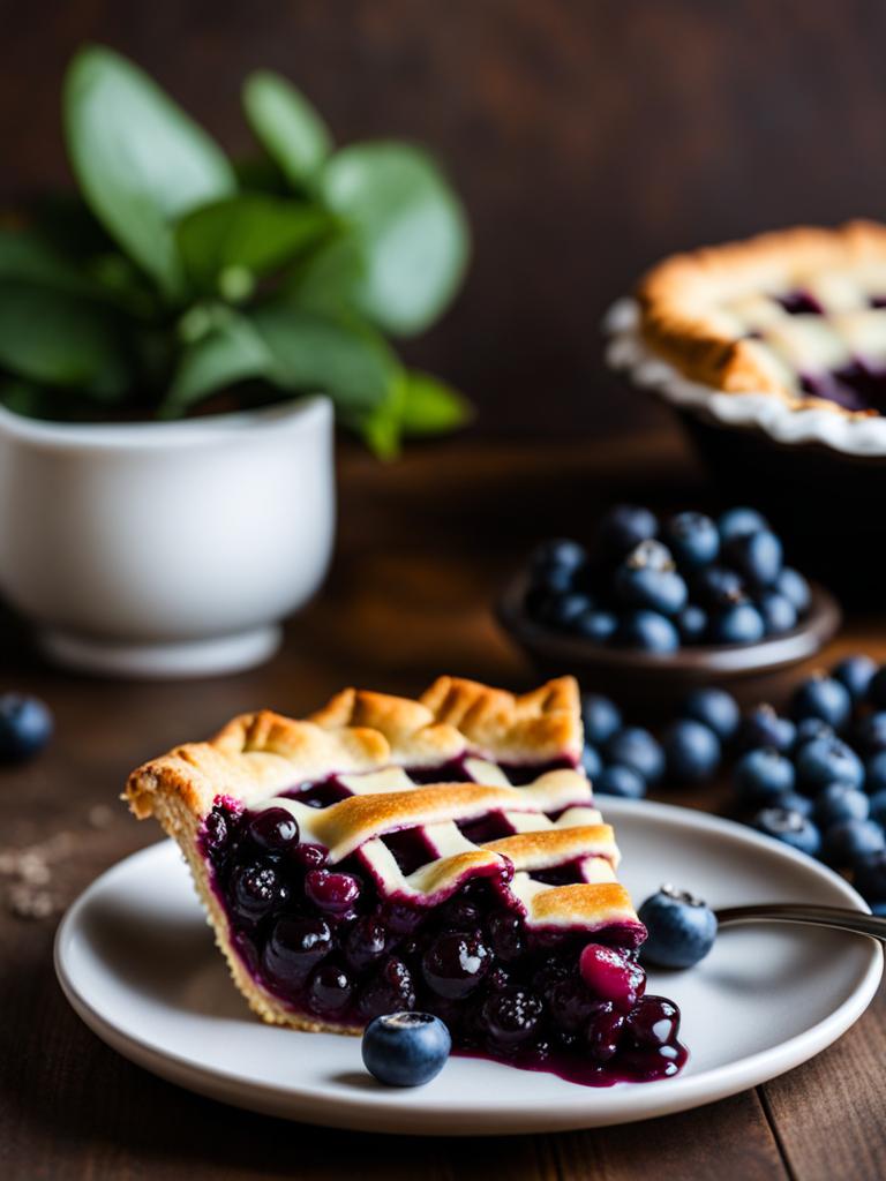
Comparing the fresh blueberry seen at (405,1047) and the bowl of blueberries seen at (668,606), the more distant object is the bowl of blueberries.
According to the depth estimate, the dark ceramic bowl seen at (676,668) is 68.3 centimetres from the camera.
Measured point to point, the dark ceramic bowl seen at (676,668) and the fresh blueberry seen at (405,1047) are 20.4 centimetres apart.
